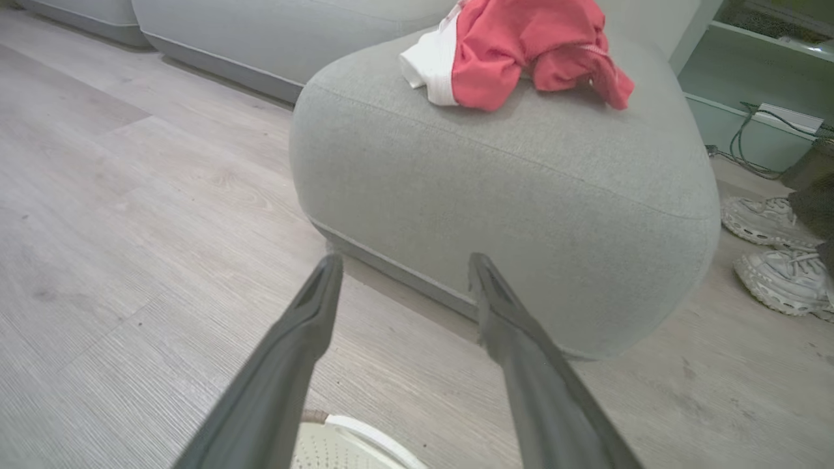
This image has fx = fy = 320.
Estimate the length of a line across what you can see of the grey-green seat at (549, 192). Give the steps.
True size ≈ 57.4 cm
Endpoints: (304, 211), (715, 180)
Size in pixels = √((715 - 304)² + (211 - 180)²) = 412 px
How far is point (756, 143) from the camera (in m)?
1.200
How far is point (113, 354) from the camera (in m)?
0.470
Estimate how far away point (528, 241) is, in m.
0.380
